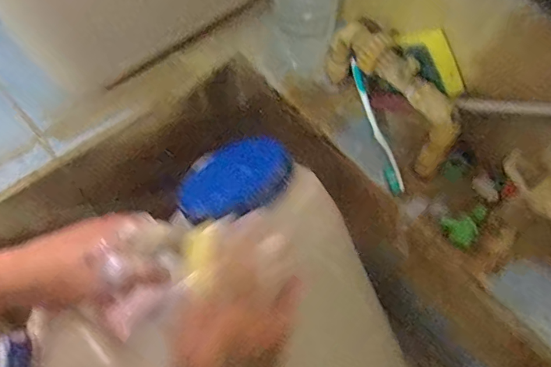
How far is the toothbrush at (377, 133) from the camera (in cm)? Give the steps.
Opposite edges: (353, 59), (399, 195)
True span across the line of sight ≈ 18.0 cm
Span in pixels = √((399 − 353)² + (195 − 59)²) = 144 px
Focal length ≈ 460 px
Depth = focal length × true span ÷ span in pixels = 460 × 18.0 ÷ 144 = 57.5 cm
